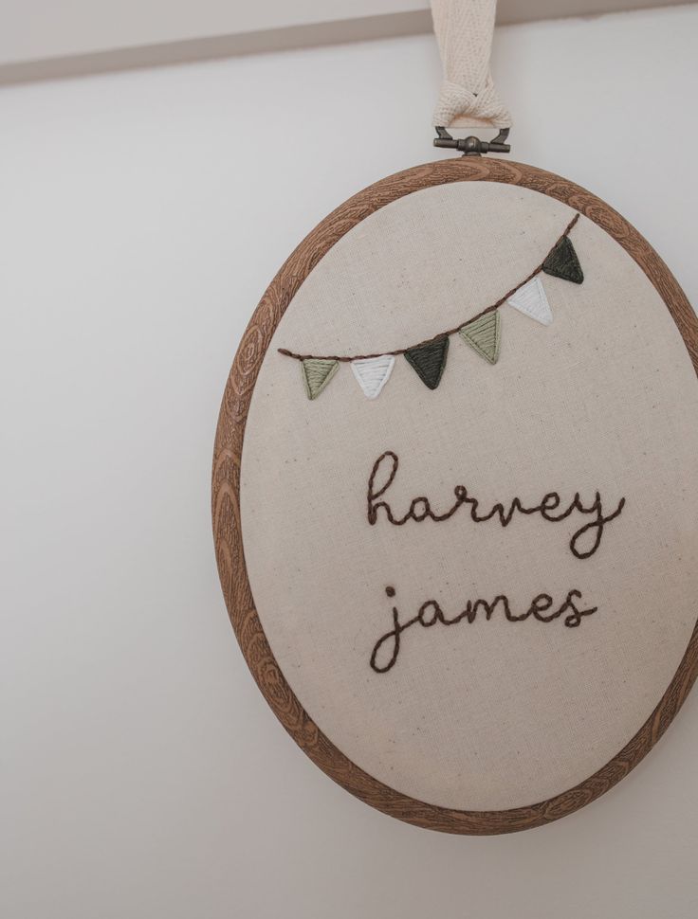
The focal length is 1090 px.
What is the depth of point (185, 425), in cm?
35.4
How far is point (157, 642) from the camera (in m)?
0.352
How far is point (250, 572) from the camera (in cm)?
31.4
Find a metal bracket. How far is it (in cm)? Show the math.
Pixel: (473, 143)
Edge pixels: (433, 140), (510, 145)
Apparent span = √((510 − 433)² + (145 − 140)²) = 77 px
True span ≈ 2.4 cm
Depth = focal length × true span / apparent span = 1090 × 2.4 / 77 = 34.0 cm
